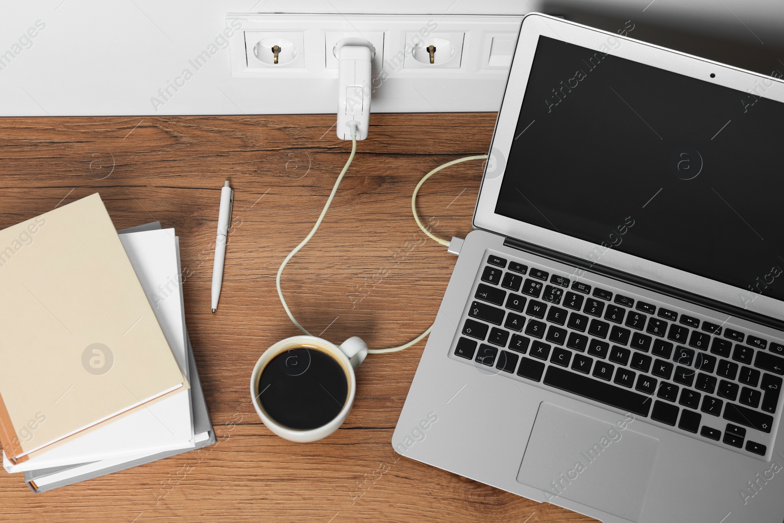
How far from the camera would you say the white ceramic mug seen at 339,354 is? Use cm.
63.5 centimeters
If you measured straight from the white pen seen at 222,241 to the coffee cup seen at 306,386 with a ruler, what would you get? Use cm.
18.7 centimeters
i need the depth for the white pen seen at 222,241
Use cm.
72.3 centimeters
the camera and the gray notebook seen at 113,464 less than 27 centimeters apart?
no
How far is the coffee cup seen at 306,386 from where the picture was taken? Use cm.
62.4 centimeters
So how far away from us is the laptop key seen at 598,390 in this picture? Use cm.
66.0 centimeters
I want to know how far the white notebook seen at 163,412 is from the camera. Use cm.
62.3 centimeters
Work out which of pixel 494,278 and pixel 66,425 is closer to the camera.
pixel 66,425
